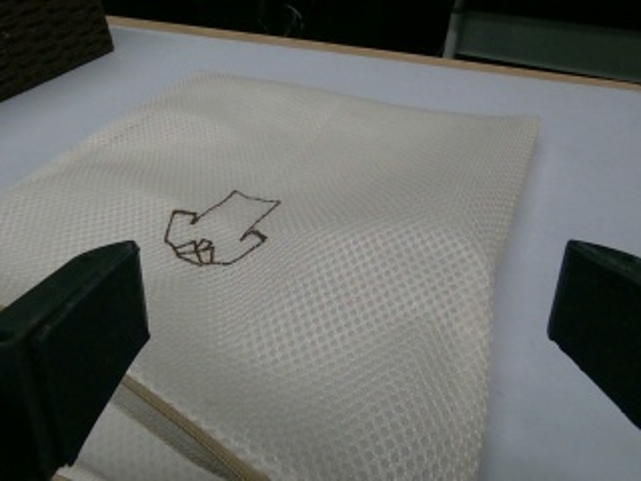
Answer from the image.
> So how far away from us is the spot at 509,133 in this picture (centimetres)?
30.6
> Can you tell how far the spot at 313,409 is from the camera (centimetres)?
16.2
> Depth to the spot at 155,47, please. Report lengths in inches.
18.6
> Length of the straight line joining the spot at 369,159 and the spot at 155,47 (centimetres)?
32.3
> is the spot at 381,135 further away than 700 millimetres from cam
No.
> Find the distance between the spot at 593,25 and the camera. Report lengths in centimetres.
132.6
